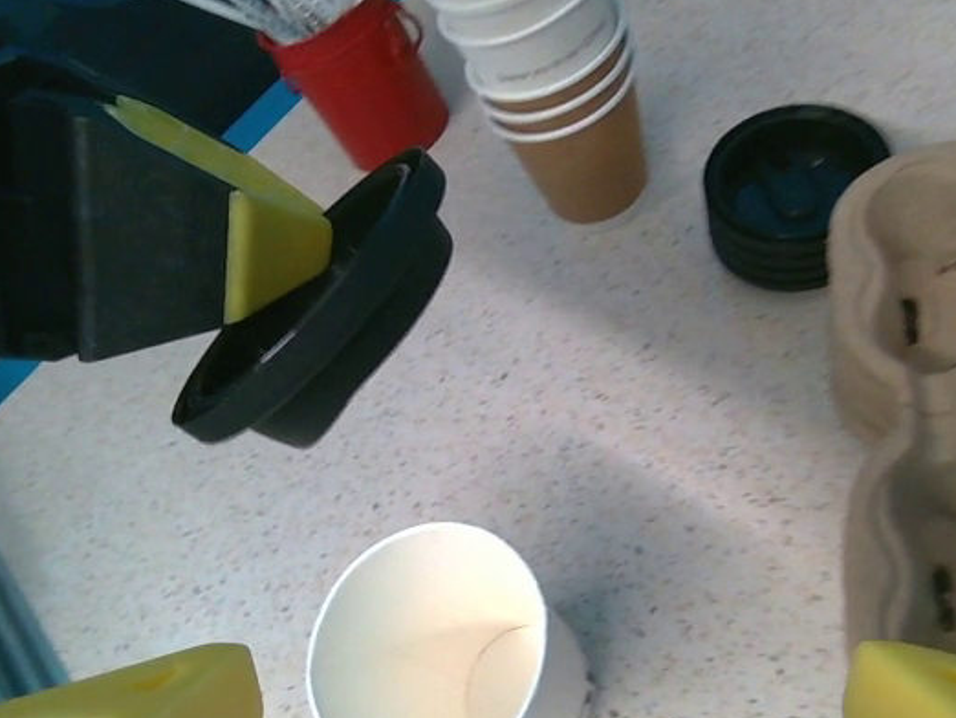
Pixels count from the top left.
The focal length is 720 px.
Prompt: A rope from the camera is just long enough to reach the lid. Would it reach the cup too?
Response: no

Prompt: If you pan a magnifier upward starting at the photo's bottom edge, which of the cup or the lid does it pass over first?
Response: the cup

Prompt: Sorting the image centre and the lid by x ascending, which comes first, the object or the centre?
Response: the object

Prompt: Relative to the cup, does the lid belong to the foreground or the background of the shot?
Response: the foreground

Prompt: If a wipe transition reveals the image starting from the left edge, is the gripper revealed after or before the cup?
Response: after

